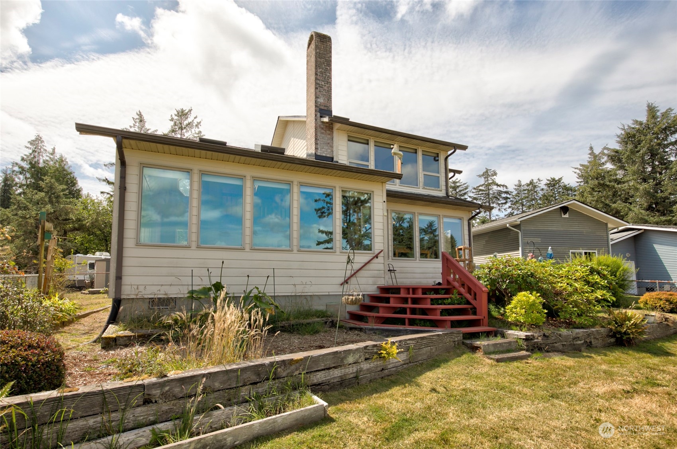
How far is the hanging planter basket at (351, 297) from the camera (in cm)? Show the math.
Edge pixels: (341, 299), (363, 299)
True size: about 34.2 cm
Size in the image = 363 - 341 = 22 px
Focal length: about 350 px
Depth = focal length * true size / size in the image = 350 * 34.2 / 22 = 544.1 cm
